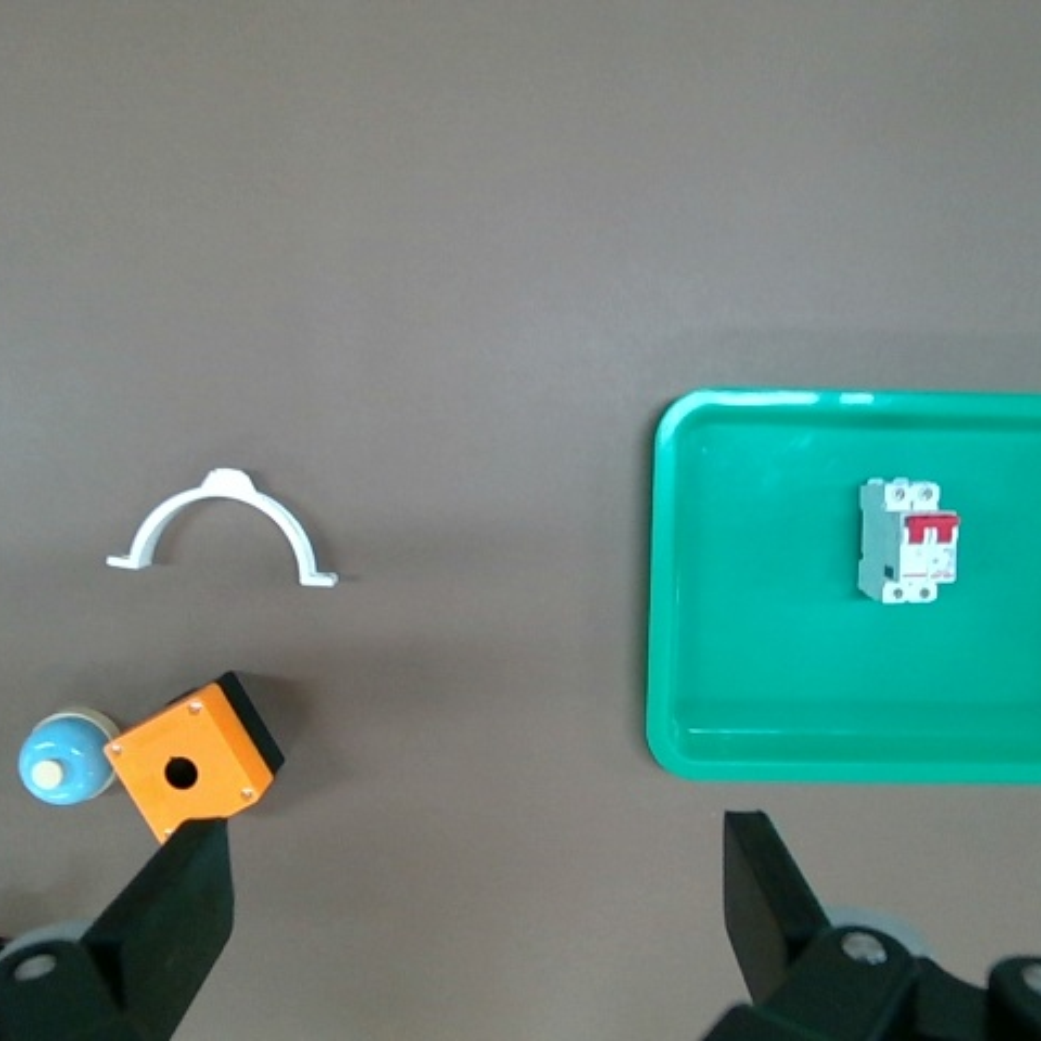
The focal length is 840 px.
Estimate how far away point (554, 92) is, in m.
0.547
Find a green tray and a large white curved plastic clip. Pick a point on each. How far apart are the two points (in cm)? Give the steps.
Green tray: at (784, 677), depth ~ 58.9 cm
Large white curved plastic clip: at (235, 486), depth ~ 55.9 cm
Gap in the image plane ~ 39.8 cm
Depth gap = 58.9 - 55.9 = 3.0 cm
Distance = sqrt(gap in the image plane**2 + depth gap**2) = sqrt(39.8**2 + 3.0**2) = 39.9 cm
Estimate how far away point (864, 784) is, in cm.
59.6
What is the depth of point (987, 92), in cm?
54.9
